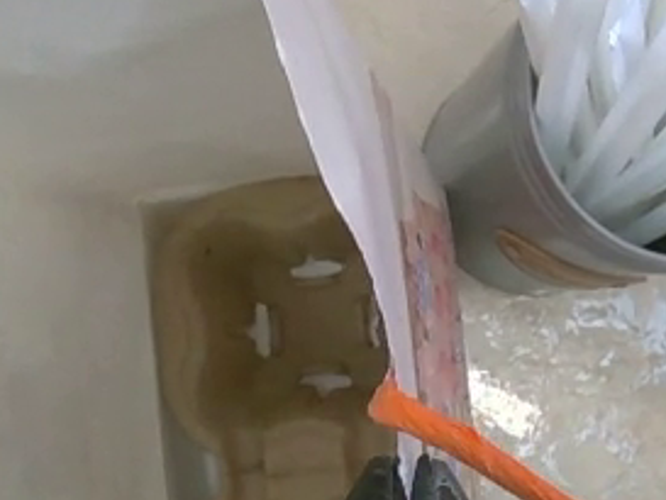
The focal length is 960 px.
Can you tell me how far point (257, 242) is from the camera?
0.36 m

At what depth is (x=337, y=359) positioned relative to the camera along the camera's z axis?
359mm

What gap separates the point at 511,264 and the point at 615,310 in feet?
0.30

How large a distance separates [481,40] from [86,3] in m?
0.28

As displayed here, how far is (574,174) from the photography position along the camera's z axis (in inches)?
11.57

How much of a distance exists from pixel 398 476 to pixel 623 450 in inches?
12.87

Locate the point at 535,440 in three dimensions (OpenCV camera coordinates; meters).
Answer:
(0.092, 0.086, 0.424)

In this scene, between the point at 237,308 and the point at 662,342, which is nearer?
the point at 237,308

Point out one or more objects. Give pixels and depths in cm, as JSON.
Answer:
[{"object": "pulp carrier", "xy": [262, 410], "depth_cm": 35.9}]

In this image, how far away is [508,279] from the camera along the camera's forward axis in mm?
397

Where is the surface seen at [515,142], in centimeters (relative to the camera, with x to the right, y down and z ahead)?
(5.6, -3.2, 29.3)

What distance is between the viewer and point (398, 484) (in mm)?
128

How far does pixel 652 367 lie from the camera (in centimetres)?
43.3

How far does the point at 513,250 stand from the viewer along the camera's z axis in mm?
347

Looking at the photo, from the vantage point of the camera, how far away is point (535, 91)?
0.28m
